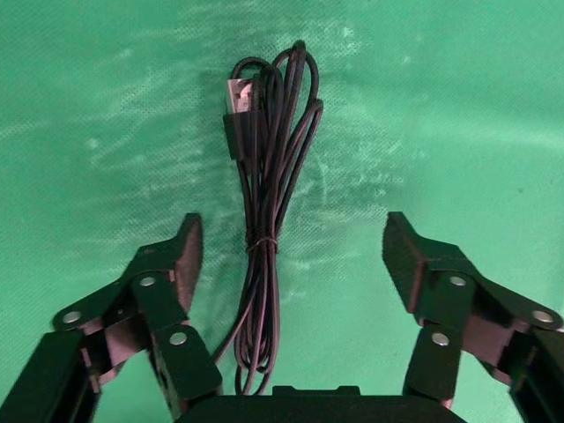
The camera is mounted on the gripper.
### How far is the spot at pixel <430, 138> away from the spot at pixel <45, 195> (mm)?
169 mm

### How far is the spot at pixel <463, 273> away from the spot at pixel <352, 116> (mm)?
86 mm

### How far is the spot at pixel <313, 364> away from the spot at pixel <531, 280> (mm)?
130 mm

### Does the spot at pixel <463, 273> appear closer to the camera than the spot at pixel <352, 116> in this picture? Yes or no?
yes

